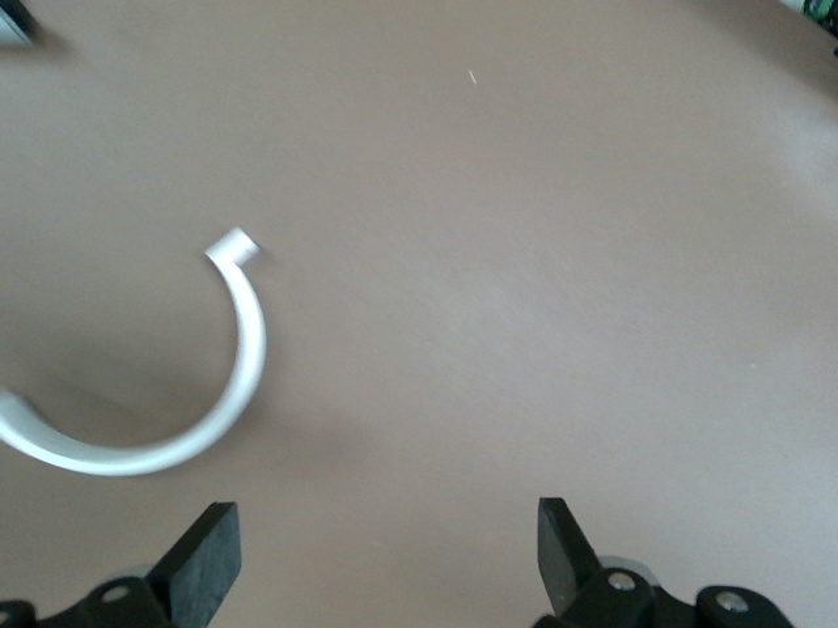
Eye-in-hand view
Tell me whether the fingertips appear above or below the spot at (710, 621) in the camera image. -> above
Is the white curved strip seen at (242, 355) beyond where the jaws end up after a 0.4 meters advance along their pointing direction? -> no
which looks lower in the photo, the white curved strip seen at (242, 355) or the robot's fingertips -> the robot's fingertips
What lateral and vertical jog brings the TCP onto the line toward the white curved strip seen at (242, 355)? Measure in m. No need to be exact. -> 0.11 meters to the left / 0.03 meters up
